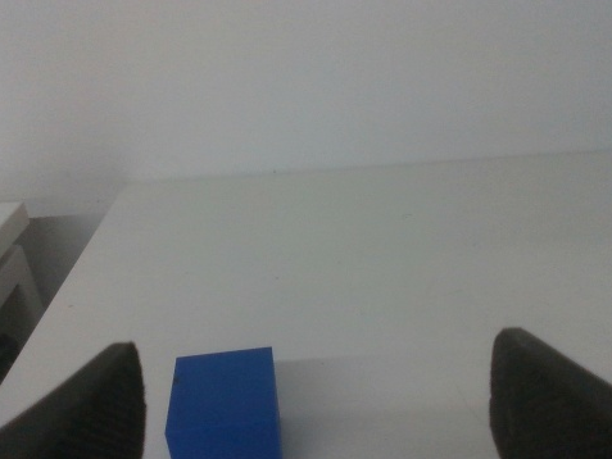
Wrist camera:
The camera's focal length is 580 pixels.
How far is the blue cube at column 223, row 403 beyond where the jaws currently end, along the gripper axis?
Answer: 131 millimetres
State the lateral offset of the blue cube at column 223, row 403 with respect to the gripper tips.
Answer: Left 41 millimetres
